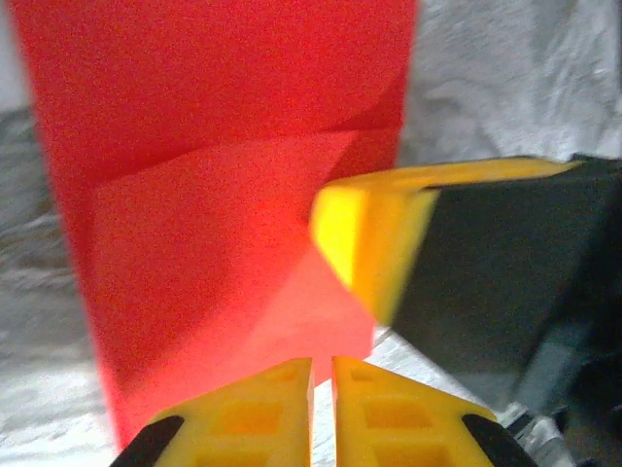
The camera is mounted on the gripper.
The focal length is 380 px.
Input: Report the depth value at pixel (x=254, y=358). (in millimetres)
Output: 124mm
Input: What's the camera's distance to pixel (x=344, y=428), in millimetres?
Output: 60mm
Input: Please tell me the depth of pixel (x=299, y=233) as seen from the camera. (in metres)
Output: 0.116m
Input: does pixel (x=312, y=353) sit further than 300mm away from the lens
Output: No
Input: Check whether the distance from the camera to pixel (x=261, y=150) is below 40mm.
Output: No
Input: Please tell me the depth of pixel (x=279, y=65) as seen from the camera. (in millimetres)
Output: 91mm
